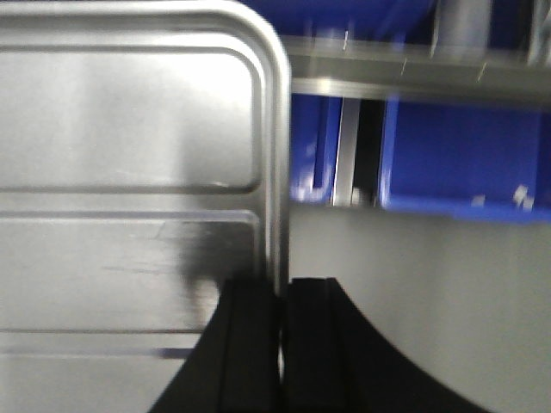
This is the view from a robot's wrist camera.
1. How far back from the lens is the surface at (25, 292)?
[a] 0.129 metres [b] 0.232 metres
[a] 0.129 metres
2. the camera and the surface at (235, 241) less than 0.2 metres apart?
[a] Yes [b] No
[a] Yes
